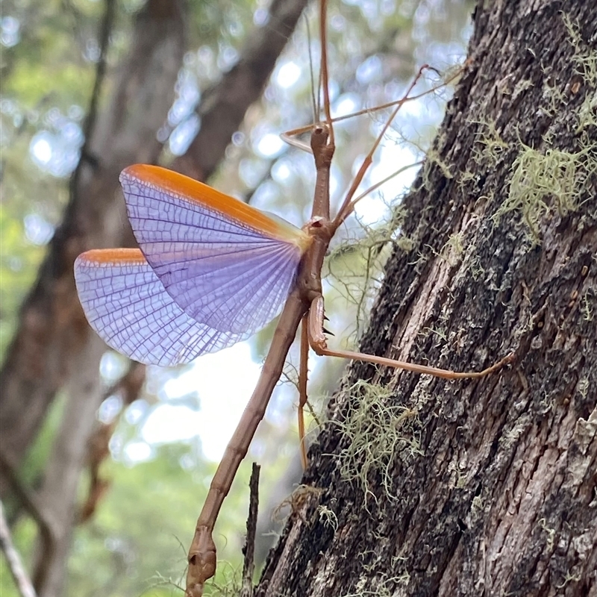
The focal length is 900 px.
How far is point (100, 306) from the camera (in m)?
0.236
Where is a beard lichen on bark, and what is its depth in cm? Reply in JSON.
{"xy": [374, 438], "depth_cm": 18.7}
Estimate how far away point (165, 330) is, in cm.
23.9
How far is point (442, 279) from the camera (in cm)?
19.2
